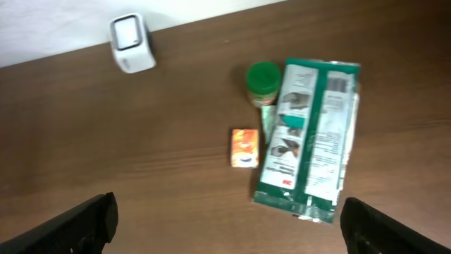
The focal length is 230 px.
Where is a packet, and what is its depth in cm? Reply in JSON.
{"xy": [299, 187], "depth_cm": 39.8}
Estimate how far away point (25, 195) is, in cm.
52.6
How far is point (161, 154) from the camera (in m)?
0.507
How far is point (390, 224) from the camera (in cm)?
6.8
